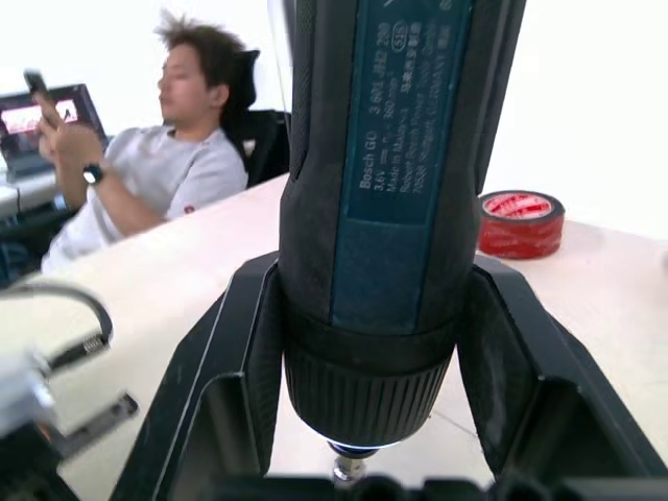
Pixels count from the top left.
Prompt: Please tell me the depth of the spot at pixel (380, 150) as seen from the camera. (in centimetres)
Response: Its depth is about 6 centimetres.

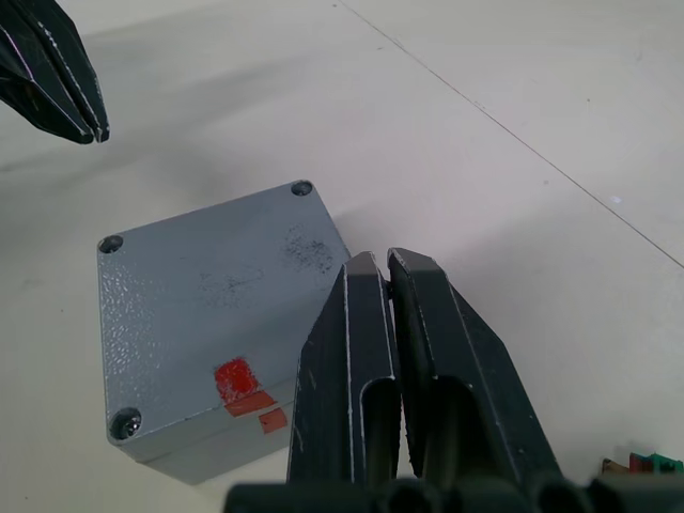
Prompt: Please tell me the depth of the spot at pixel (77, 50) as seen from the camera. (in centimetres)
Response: Its depth is about 13 centimetres.

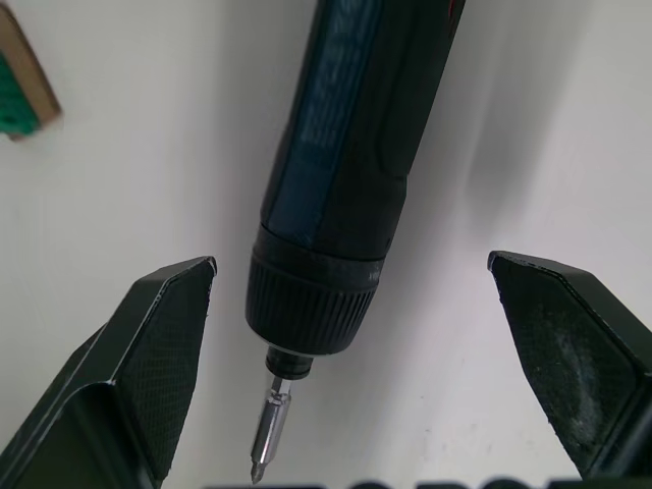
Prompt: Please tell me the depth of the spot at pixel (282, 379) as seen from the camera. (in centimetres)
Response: Its depth is about 12 centimetres.

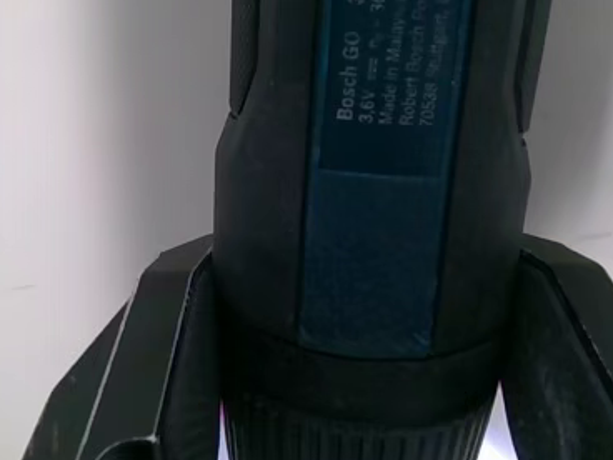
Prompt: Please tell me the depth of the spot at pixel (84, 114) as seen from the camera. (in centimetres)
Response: Its depth is about 10 centimetres.

